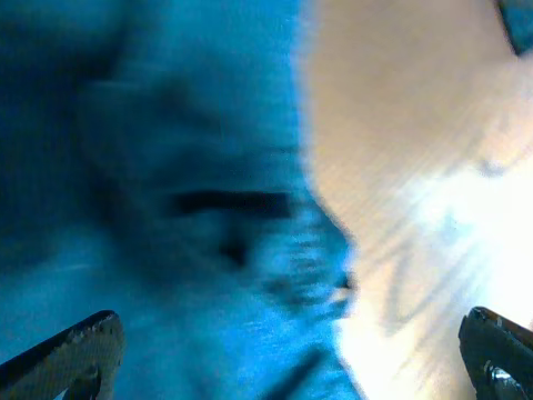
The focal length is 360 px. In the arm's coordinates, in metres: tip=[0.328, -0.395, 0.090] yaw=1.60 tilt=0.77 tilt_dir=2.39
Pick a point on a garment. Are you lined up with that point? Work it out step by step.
Garment: at (126, 203)
Going straight down, the gripper lands at: (205, 291)
Offset right in the picture ≈ -0.026 m
Offset up in the picture ≈ 0.035 m
Picture right, in the arm's axes = (cos(yaw), sin(yaw)) = (cos(1.60), sin(1.60)) = (-0.029, 1.000)
Picture up, in the arm's axes = (-sin(yaw), cos(yaw)) = (-1.000, -0.029)
Move = offset right × picture right + offset up × picture up = -0.026 × (-0.029, 1.000) + 0.035 × (-1.000, -0.029) = (-0.034, -0.027) m
New position = tip + move = (0.328, -0.395) + (-0.034, -0.027) = (0.294, -0.422) m
Length of the move = √((-0.034)² + (-0.027)²) = 0.043 m
Lined up (within 0.02 m)? 0.043 ≥ 0.02, so no
